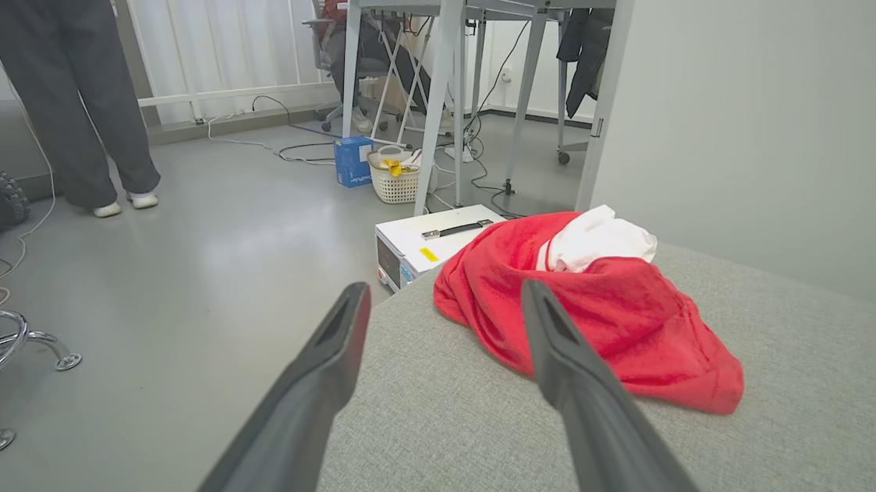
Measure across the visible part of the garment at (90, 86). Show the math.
Actual span ≈ 30.2 cm
Endpoints: (25, 107), (128, 75)
Span in the image = sqrt((128 - 25)^2 + (107 - 75)^2) = 108 px
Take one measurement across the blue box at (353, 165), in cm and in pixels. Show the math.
Actual span ≈ 19.7 cm
Endpoints: (353, 136), (353, 186)
Span in the image = 186 - 136 = 50 px
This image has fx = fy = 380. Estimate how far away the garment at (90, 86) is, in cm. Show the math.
Distance from the camera = focal length * actual span / span in the image = 380 * 30.2 / 108 = 106.3 cm
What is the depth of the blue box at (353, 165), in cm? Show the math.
Distance from the camera = focal length * actual span / span in the image = 380 * 19.7 / 50 = 149.7 cm
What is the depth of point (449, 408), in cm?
25.1
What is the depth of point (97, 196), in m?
1.280
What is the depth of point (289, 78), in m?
2.571
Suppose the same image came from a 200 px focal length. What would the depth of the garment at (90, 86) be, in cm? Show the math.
Distance from the camera = focal length * actual span / span in the image = 200 * 30.2 / 108 = 55.9 cm
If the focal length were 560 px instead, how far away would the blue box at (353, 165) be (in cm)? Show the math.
Distance from the camera = focal length * actual span / span in the image = 560 * 19.7 / 50 = 220.6 cm
